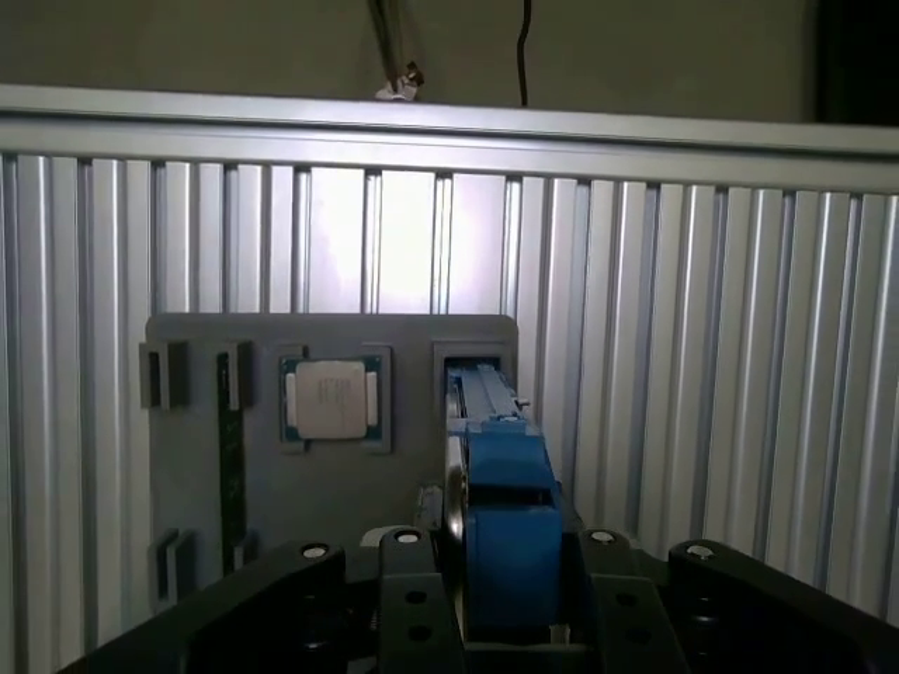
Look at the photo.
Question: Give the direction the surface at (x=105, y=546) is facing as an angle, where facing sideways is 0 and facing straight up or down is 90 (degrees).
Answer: 90°

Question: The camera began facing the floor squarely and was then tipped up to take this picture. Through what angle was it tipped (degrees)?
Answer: 4°

